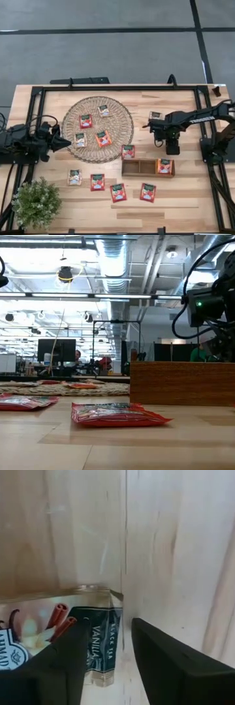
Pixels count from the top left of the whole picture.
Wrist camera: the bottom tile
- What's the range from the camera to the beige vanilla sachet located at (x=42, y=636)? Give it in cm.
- About 8.2 cm.
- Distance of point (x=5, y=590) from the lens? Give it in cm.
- The camera is 7.5 cm from point (x=5, y=590).
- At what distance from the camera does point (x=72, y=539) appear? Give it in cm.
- The depth is 7.2 cm.
